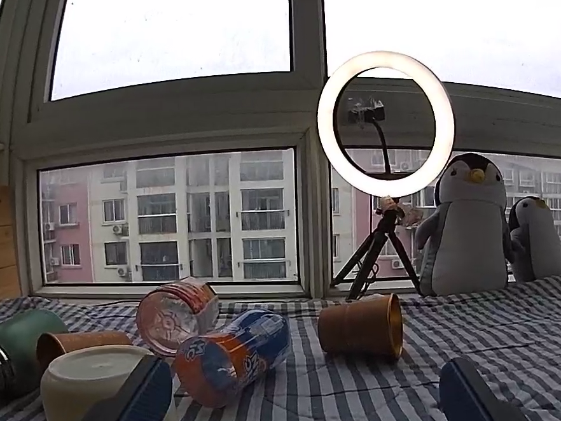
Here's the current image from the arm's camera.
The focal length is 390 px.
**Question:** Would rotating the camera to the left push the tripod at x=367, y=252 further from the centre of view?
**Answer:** Yes.

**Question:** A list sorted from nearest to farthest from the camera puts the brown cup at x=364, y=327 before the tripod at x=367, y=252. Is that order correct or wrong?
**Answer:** Correct.

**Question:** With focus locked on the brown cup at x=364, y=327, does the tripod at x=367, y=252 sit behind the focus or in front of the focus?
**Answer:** Behind the focus.

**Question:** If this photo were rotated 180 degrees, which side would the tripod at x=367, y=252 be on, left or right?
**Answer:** Left.

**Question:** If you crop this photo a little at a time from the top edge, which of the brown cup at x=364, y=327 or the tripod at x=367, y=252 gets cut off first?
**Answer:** The tripod.

